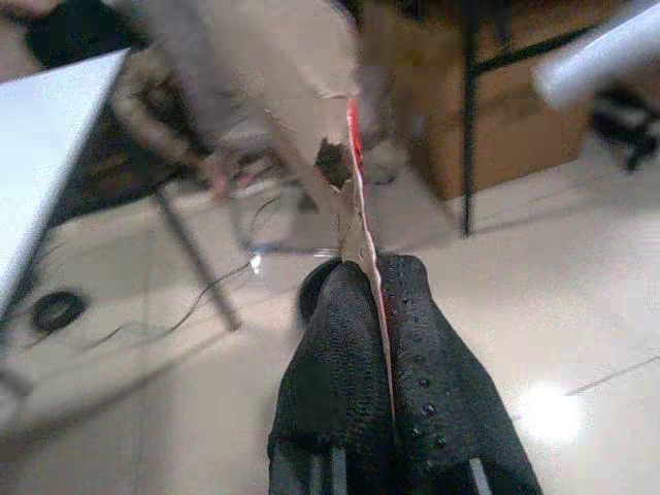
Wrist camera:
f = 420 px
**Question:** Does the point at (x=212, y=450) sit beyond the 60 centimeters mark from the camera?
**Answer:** Yes.

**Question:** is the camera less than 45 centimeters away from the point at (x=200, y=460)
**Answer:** No.

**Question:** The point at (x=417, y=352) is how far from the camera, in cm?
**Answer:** About 6.4 centimeters.

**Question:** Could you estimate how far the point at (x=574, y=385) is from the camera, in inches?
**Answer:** About 34.0 inches.

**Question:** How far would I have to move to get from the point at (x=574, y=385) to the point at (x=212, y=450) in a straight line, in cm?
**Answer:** About 76.8 centimeters.

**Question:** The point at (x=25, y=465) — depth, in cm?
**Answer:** About 93.6 centimeters.

